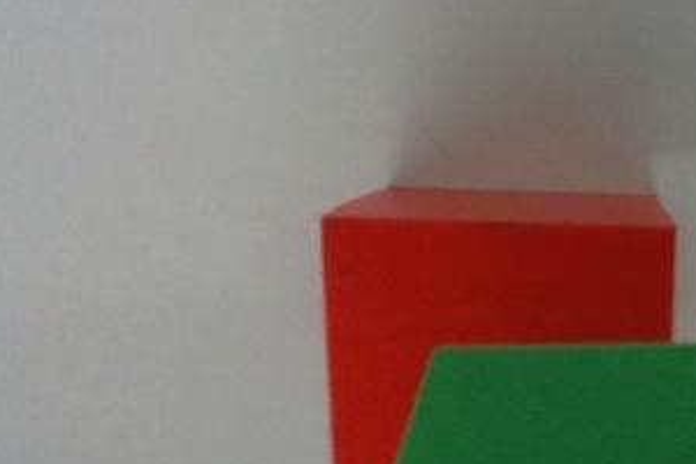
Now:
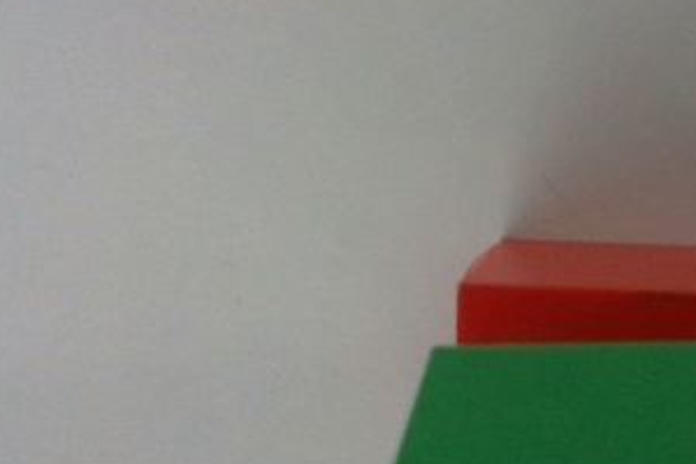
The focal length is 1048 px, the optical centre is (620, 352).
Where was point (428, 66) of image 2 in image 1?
[312, 27]
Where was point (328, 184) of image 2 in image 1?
[223, 138]
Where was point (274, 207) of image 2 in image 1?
[175, 160]
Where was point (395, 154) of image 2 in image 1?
[285, 109]
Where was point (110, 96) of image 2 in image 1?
[18, 59]
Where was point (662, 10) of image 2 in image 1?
out of view
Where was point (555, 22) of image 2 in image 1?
out of view
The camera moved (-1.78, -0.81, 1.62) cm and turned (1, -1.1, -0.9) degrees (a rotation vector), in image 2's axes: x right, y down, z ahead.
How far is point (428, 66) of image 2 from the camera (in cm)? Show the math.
Match in image 1: (312, 27)
Lens distortion: small
Without the rotation = (312, 27) rotated by (-1, 1.1, 0.9) degrees = (340, 44)
Shift in x = 340 − 428 = -88 px
Pixels from centre = 340 − 620 = -280 px
Depth = (focal length × move right − pixels from centre × move ahead) / shift = (1048 × (-1.78) − (-280) × 1.62) / (-88) = (-1865.44 − (-453.6)) / (-88) = -1411.84 / (-88) = 16.0 cm
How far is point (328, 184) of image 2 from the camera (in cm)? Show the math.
Match in image 1: (223, 138)
Lens distortion: small
Without the rotation = (223, 138) rotated by (-1, 1.1, 0.9) degrees = (250, 152)
Shift in x = 250 − 328 = -78 px
Pixels from centre = 250 − 620 = -370 px
Depth = (focal length × move right − pixels from centre × move ahead) / shift = (1048 × (-1.78) − (-370) × 1.62) / (-78) = (-1865.44 − (-599.4)) / (-78) = -1266.04 / (-78) = 16.2 cm
